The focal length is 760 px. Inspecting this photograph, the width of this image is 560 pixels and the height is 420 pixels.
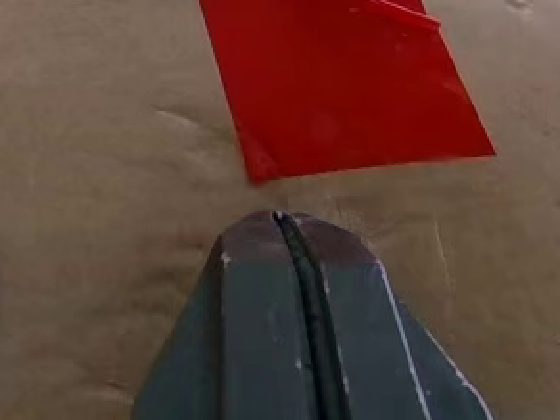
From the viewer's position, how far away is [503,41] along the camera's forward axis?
0.468ft

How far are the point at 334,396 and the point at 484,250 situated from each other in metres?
0.060

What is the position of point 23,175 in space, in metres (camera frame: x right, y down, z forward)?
(-0.035, -0.005, 0.100)

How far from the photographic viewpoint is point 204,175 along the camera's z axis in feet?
0.355

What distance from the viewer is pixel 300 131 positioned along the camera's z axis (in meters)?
0.118

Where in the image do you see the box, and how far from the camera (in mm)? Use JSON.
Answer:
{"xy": [93, 298], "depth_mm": 94}

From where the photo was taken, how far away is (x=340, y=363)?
66mm

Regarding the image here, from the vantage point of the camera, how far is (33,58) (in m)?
0.110

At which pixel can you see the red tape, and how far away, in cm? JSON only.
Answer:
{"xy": [340, 70], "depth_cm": 12.7}

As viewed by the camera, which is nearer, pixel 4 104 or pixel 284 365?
pixel 284 365

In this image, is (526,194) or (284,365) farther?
(526,194)

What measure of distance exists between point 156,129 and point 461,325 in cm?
5.2

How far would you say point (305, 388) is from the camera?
0.063m

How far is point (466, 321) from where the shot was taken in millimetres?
110

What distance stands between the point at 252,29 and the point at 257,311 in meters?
0.067

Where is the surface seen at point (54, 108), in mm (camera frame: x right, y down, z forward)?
(-32, -15, 106)

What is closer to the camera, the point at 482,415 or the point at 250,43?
the point at 482,415

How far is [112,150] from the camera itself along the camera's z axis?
106mm
